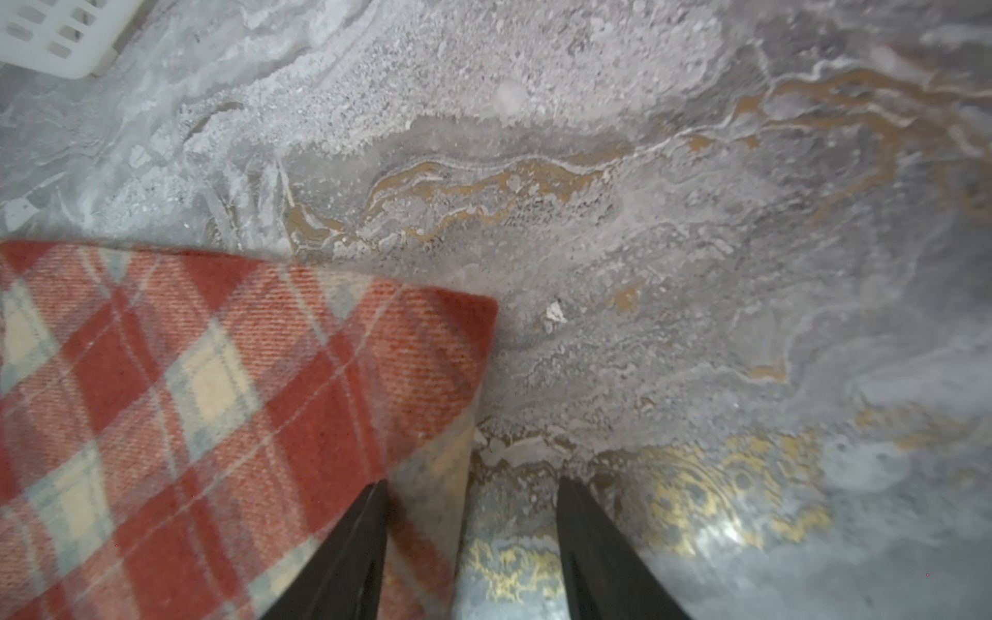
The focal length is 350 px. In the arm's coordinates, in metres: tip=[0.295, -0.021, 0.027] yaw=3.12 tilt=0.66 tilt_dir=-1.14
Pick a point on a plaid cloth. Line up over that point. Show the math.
Plaid cloth: at (215, 390)
Spot straight below the gripper: (501, 479)
Error right in the picture: about -0.120 m
Error up in the picture: about 0.022 m
Picture right, in the arm's axes = (cos(yaw), sin(yaw)) = (cos(3.12), sin(3.12)) = (-1.000, 0.022)
Picture up, in the arm's axes = (-sin(yaw), cos(yaw)) = (-0.022, -1.000)
Move = error right * picture right + error up * picture up = -0.120 * (-1.000, 0.022) + 0.022 * (-0.022, -1.000) = (0.120, -0.025) m
Target = tip + move = (0.295, -0.021) + (0.120, -0.025) = (0.415, -0.046) m
Distance to move = sqrt(0.120^2 + (-0.025)^2) = 0.123 m
Lined up before the move (within 0.02 m)? 0.123 >= 0.02, so no
